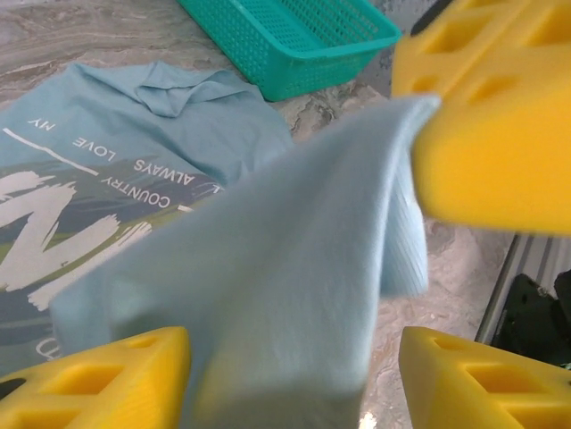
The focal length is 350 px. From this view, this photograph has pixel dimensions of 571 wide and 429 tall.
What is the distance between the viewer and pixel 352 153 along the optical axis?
0.062 m

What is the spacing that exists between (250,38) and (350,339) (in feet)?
1.541

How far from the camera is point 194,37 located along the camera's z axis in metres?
0.542

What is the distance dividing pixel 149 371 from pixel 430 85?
0.076 meters

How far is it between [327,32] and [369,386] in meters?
0.573

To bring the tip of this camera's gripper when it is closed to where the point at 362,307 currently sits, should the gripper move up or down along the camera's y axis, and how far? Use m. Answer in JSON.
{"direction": "up", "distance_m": 0.018}

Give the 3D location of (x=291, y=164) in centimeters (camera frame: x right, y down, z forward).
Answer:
(0.0, -1.1, 7.3)

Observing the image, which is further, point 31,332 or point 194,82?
point 194,82

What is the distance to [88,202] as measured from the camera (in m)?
0.330

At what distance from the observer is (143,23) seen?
20.51 inches

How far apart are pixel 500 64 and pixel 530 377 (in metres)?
0.057

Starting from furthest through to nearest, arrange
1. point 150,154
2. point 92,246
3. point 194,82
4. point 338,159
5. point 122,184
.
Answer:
point 194,82 > point 150,154 > point 122,184 > point 92,246 > point 338,159

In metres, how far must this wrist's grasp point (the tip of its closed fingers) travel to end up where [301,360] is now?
0.021

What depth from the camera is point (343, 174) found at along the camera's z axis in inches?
2.53

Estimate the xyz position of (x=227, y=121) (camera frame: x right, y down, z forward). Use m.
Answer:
(-0.082, -0.122, 0.461)

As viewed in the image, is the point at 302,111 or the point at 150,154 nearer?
the point at 150,154

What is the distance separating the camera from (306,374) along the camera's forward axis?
0.072 meters

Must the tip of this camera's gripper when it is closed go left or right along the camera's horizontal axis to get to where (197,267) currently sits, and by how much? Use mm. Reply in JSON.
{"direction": "left", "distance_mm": 26}

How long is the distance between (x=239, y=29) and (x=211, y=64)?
0.079 meters

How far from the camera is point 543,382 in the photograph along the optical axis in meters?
0.063

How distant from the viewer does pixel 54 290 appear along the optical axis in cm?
27.9

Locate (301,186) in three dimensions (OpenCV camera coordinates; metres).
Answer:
(0.002, -0.006, 0.072)

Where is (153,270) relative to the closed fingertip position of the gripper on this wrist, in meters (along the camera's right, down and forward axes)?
(-0.041, -0.019, 0.009)

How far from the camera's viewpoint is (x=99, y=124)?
0.388m

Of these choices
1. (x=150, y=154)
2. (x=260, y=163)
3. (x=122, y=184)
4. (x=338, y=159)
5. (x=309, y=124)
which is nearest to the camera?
(x=338, y=159)

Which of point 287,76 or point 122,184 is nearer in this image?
point 122,184
